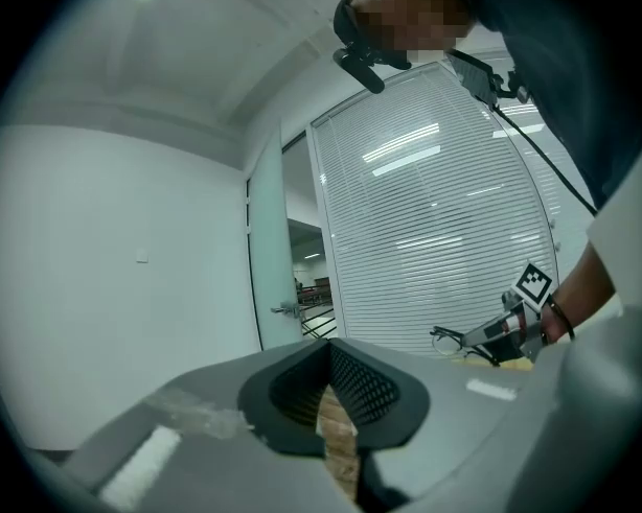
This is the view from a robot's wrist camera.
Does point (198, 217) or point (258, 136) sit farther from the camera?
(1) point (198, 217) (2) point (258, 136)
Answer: 2
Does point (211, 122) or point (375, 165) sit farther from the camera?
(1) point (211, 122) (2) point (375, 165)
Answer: 1
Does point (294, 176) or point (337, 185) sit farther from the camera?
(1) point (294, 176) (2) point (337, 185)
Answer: 1
